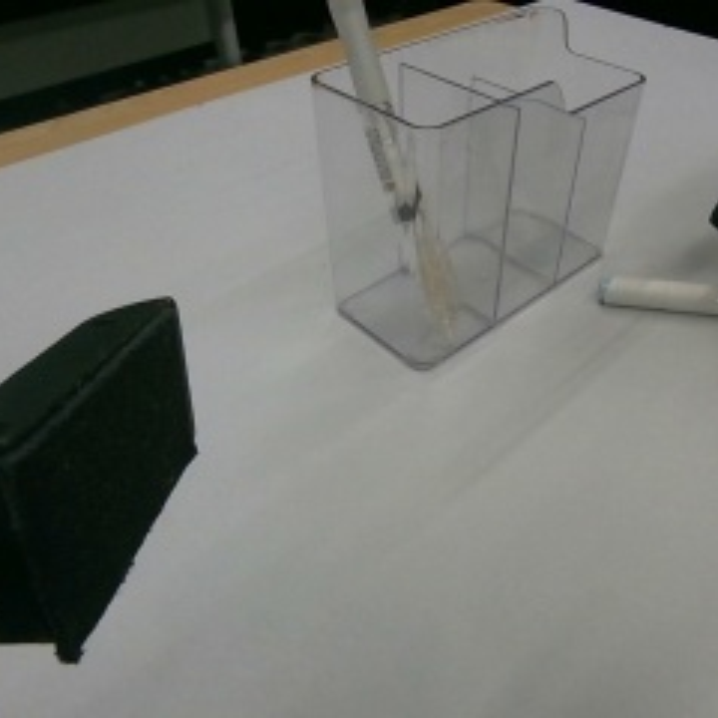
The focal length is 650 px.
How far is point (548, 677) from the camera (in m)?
0.176
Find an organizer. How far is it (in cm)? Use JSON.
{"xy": [507, 127], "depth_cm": 21.4}
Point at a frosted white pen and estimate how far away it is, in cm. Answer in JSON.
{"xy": [665, 294], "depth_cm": 28.4}
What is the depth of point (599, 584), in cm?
19.6
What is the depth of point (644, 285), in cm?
28.6
